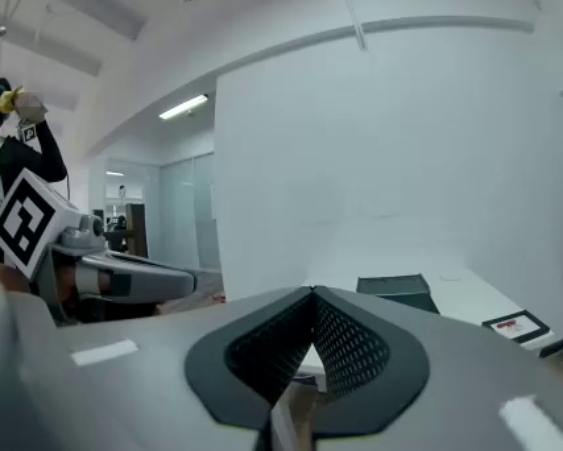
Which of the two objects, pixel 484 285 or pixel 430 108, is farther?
pixel 430 108

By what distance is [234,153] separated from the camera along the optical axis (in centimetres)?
118.5

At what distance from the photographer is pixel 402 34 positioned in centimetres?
66.1

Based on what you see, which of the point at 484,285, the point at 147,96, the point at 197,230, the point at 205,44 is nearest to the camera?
the point at 484,285

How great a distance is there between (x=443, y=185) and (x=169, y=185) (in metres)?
4.743

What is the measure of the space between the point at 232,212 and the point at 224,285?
480 mm

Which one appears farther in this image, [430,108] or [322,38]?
[322,38]

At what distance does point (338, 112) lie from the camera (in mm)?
885

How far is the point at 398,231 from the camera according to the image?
82.9 cm

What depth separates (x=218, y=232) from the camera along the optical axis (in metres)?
1.289

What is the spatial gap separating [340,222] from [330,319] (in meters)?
0.894

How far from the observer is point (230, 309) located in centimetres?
8.7

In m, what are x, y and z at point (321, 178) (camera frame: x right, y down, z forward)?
(0.196, -0.234, 0.964)

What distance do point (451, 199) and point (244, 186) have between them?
1103mm

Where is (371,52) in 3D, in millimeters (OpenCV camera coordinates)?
(459, -936, 758)

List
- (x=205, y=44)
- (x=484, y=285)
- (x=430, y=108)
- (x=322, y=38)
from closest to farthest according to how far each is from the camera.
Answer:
(x=484, y=285), (x=430, y=108), (x=322, y=38), (x=205, y=44)

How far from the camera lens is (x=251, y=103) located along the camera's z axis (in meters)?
1.105

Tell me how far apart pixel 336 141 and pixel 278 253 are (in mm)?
674

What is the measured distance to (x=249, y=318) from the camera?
0.080 meters

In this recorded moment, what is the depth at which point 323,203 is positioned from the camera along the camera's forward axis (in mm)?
973

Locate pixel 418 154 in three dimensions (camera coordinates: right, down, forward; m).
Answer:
(0.631, -0.315, 0.745)

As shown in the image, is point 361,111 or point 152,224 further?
point 152,224

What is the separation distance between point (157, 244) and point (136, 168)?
1.925 metres
